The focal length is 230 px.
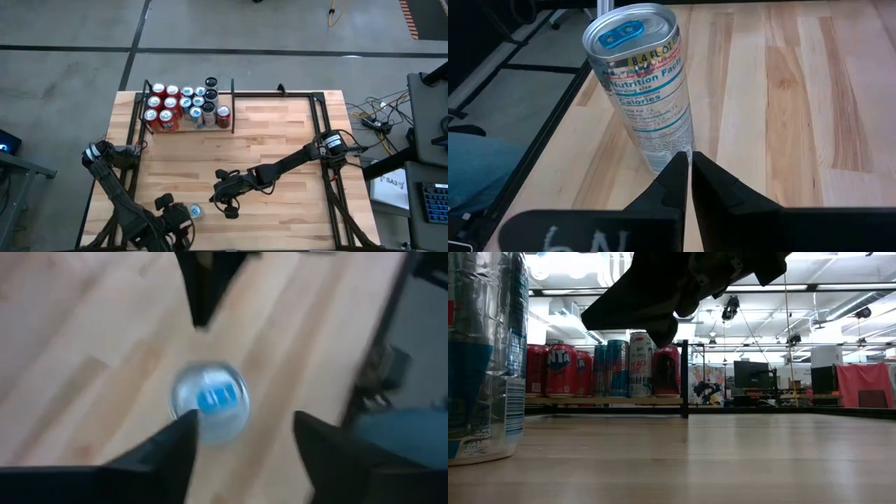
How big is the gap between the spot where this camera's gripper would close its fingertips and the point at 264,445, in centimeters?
17.7

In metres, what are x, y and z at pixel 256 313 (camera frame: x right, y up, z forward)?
(0.041, 0.092, 0.311)

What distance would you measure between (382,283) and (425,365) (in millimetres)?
134

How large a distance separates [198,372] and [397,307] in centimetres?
32.4

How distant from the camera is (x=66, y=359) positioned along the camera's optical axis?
0.931 ft

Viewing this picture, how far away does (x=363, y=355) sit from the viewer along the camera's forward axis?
304 mm

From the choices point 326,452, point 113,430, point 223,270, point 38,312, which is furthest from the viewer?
point 38,312

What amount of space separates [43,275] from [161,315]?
0.174 m

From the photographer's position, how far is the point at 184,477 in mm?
83

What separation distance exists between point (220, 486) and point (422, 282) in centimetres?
39.5

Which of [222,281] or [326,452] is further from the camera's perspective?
[222,281]

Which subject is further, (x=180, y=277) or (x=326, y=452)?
(x=180, y=277)

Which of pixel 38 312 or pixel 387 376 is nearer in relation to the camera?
pixel 387 376

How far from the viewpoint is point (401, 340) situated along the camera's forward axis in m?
0.300

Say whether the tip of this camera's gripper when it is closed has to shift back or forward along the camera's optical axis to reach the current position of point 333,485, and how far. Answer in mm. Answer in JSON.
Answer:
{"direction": "back", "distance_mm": 36}

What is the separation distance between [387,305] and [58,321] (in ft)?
1.496

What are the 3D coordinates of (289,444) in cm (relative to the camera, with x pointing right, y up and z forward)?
(7.7, -7.8, 27.3)

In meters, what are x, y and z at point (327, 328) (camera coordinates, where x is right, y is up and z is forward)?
(0.141, 0.071, 0.311)

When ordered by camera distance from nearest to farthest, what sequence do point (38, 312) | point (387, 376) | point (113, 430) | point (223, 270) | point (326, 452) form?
1. point (326, 452)
2. point (223, 270)
3. point (387, 376)
4. point (113, 430)
5. point (38, 312)

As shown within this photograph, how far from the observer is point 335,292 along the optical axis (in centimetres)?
32.7

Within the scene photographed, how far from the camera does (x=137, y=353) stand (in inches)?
11.43

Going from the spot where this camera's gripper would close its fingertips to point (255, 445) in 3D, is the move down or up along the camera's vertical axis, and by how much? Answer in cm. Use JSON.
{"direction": "down", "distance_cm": 5.9}

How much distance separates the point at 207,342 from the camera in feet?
0.978

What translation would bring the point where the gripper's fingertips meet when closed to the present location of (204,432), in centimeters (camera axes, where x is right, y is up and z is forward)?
(-2.4, -1.4, 3.5)

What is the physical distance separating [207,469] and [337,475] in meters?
0.212

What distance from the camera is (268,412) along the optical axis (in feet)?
0.922

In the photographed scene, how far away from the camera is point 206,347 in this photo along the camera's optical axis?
0.972 feet
